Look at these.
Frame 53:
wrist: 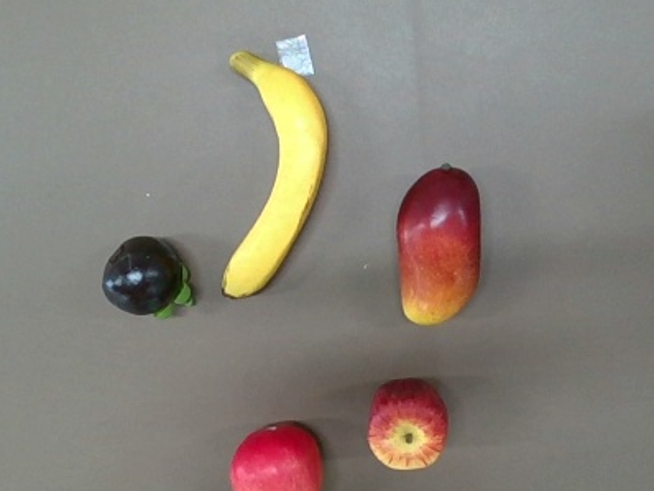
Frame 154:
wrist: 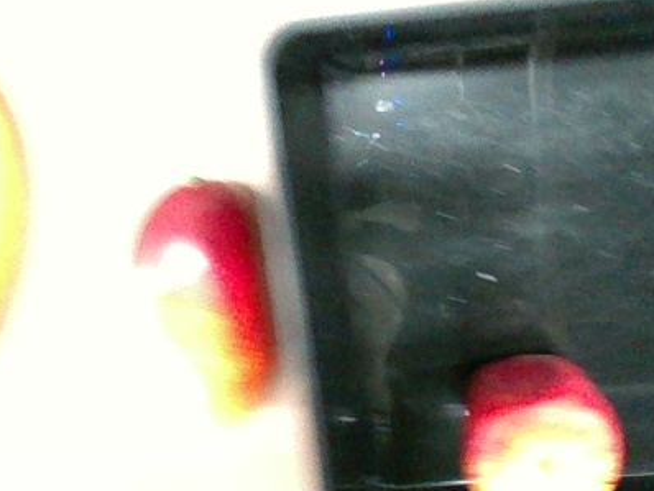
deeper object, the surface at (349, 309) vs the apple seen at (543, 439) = the surface at (349, 309)
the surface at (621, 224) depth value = 28.8 centimetres
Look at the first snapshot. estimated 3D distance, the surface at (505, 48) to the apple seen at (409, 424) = 29.4 centimetres
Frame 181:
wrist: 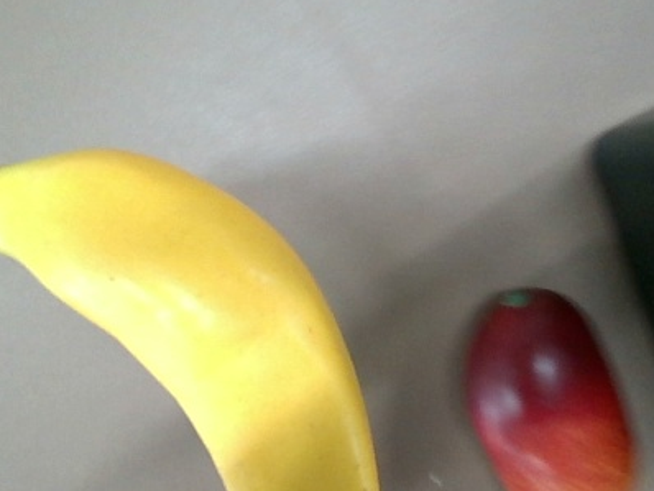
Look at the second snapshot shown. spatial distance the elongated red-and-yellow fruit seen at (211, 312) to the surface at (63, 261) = 10.4 centimetres
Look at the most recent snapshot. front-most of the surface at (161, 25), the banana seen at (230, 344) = the banana seen at (230, 344)
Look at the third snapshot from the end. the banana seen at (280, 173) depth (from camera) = 48.6 centimetres
